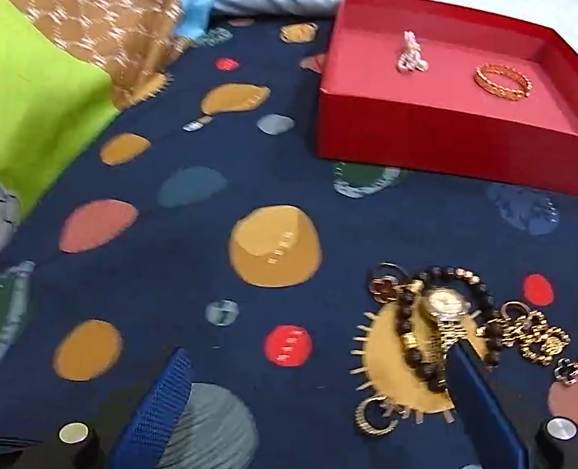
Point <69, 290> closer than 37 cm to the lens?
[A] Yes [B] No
A
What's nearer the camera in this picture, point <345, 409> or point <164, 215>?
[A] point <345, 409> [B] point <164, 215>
A
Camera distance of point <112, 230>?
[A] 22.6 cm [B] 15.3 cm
A
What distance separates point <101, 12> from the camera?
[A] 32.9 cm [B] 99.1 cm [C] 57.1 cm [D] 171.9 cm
A
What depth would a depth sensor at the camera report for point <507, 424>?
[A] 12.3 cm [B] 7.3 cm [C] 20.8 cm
B
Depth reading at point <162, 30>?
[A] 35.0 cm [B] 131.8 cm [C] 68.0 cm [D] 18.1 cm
A
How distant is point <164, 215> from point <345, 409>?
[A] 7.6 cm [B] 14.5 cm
B
